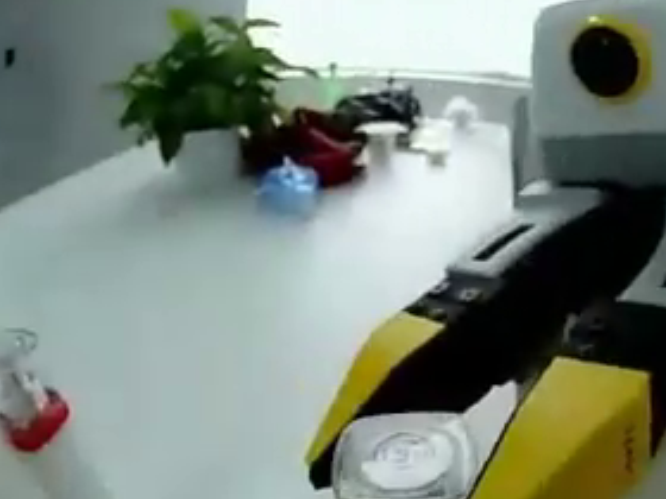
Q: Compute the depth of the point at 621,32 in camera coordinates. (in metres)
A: About 0.121 metres.
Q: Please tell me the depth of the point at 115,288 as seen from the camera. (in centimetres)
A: About 62.2 centimetres.
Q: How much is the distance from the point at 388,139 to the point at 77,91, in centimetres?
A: About 216.9 centimetres.
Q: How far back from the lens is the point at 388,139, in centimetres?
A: About 113.4 centimetres.
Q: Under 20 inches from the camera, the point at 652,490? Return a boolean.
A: True
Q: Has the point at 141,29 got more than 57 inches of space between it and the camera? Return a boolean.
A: True
